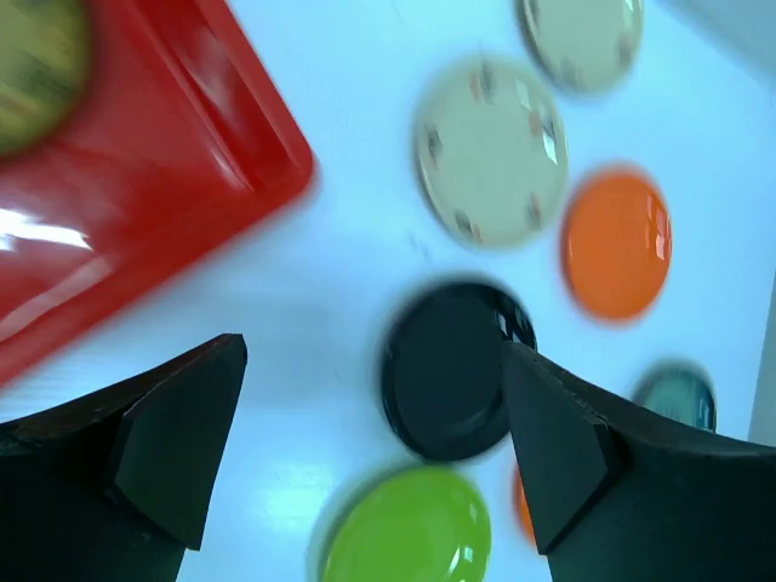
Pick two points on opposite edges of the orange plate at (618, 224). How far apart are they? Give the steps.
Actual size ≈ 14.7 cm
Opposite edges: (617, 167), (617, 320)
Apparent size = 320 - 167 = 153 px
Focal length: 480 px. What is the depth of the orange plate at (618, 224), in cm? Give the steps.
Distance from the camera = focal length × actual size / apparent size = 480 × 14.7 / 153 = 46.1 cm
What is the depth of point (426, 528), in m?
0.380
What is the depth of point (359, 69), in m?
0.327
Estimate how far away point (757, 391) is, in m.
0.621
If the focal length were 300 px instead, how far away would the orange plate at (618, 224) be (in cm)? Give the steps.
Distance from the camera = focal length × actual size / apparent size = 300 × 14.7 / 153 = 28.8 cm
